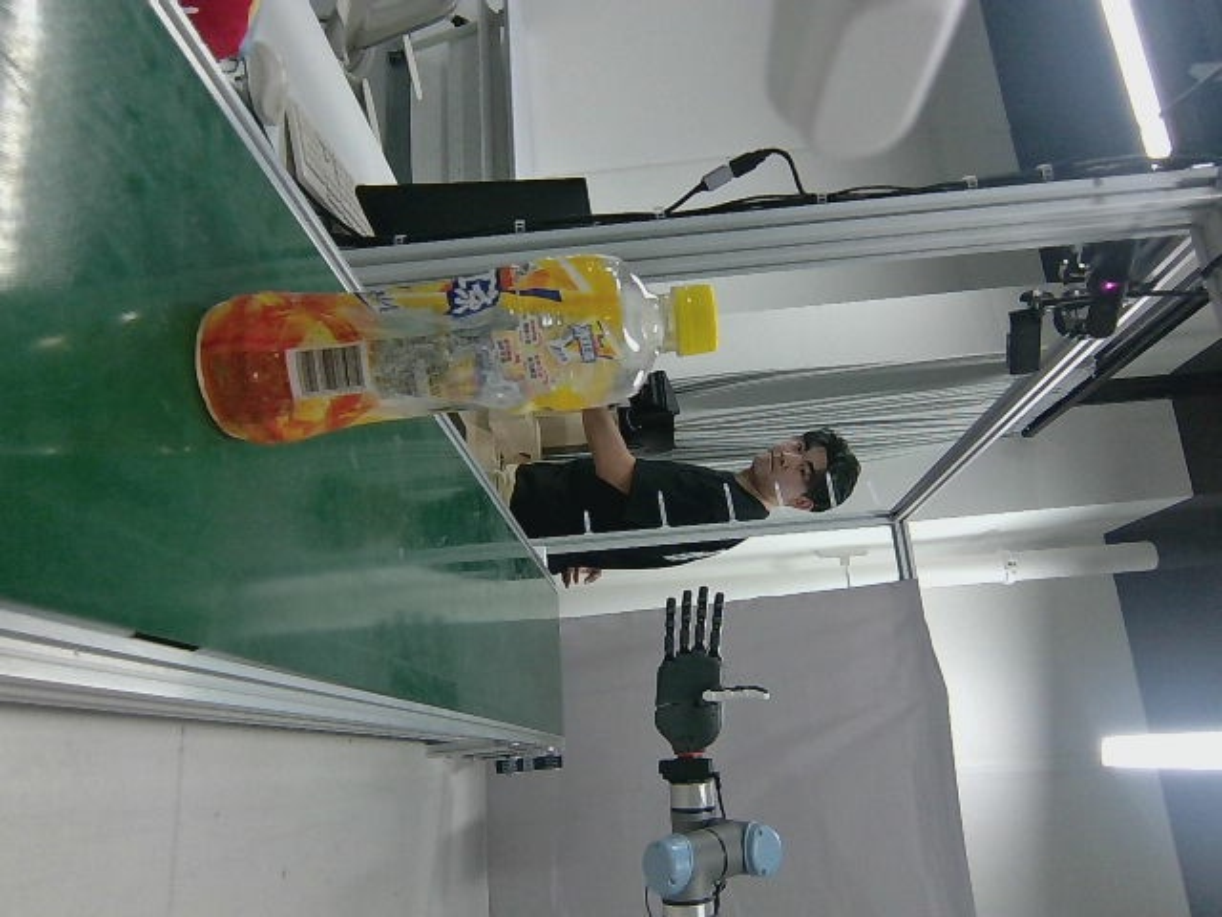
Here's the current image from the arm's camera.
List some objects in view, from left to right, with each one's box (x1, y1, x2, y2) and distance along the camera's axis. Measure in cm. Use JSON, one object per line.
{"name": "plastic drink bottle", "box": [197, 254, 716, 443], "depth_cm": 36.3}
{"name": "red object", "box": [197, 292, 376, 443], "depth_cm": 36.5}
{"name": "black camera", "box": [1006, 241, 1136, 374], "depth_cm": 87.2}

